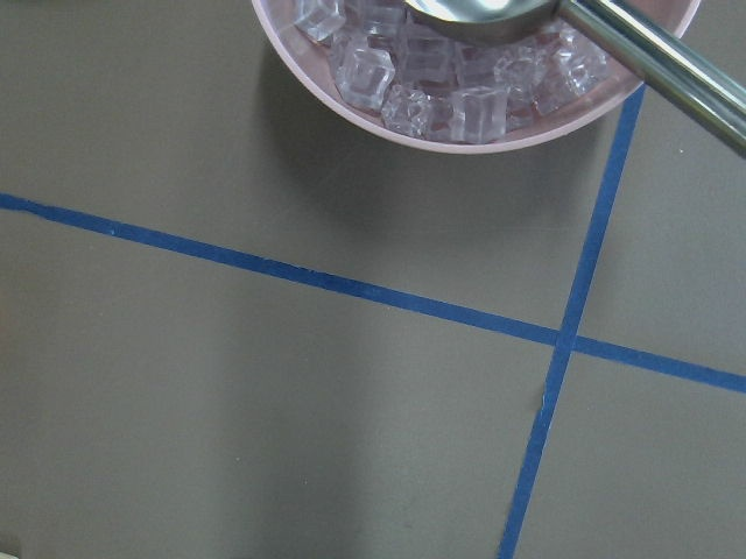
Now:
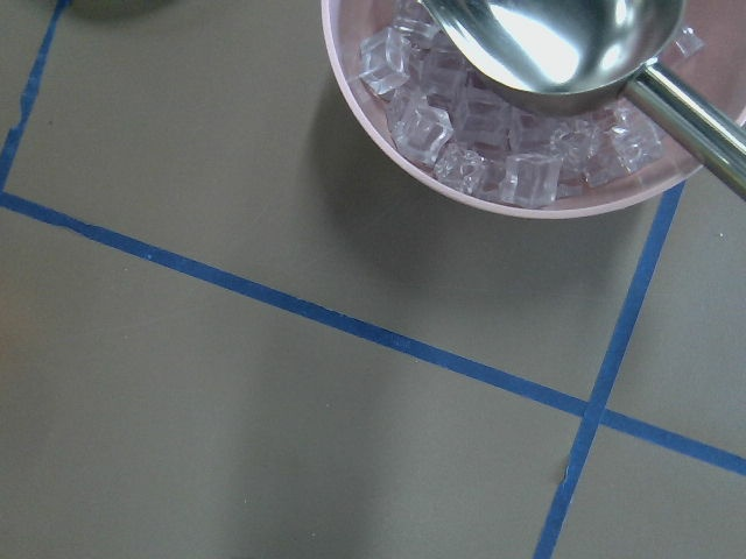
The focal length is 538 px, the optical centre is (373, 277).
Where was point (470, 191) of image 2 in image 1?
[419, 133]
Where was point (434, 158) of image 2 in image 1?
[380, 102]
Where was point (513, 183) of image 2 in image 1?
[462, 119]
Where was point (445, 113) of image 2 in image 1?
[387, 54]
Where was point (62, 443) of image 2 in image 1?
[54, 422]
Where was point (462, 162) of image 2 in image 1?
[408, 103]
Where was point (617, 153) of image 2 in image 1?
[564, 77]
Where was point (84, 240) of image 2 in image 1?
[45, 222]
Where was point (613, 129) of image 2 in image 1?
[558, 53]
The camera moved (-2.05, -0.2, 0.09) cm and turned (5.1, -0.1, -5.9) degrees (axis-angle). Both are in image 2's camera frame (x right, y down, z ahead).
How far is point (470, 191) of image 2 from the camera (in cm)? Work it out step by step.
Same point in image 1: (419, 133)
Lens distortion: small
Corrected for the turn = (419, 133) rotated by (-5.1, 0.1, 5.9) degrees = (431, 189)
Disparity in x = 431 - 470 = -39 px
Pixels from centre = 431 - 373 = 58 px
Depth = (focal length * move right - pixels from centre * move ahead) / disparity = (538 * (-2.05) - 58 * 0.09) / (-39) = (-1102.9 - 5.22) / (-39) = -1108.12 / (-39) = 28.4 cm
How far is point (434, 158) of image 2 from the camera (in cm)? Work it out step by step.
Same point in image 1: (380, 102)
Lens distortion: small
Corrected for the turn = (380, 102) rotated by (-5.1, 0.1, 5.9) degrees = (396, 155)
Disparity in x = 396 - 434 = -38 px
Pixels from centre = 396 - 373 = 23 px
Depth = (focal length * move right - pixels from centre * move ahead) / disparity = (538 * (-2.05) - 23 * 0.09) / (-38) = (-1102.9 - 2.07) / (-38) = -1104.97 / (-38) = 29.1 cm
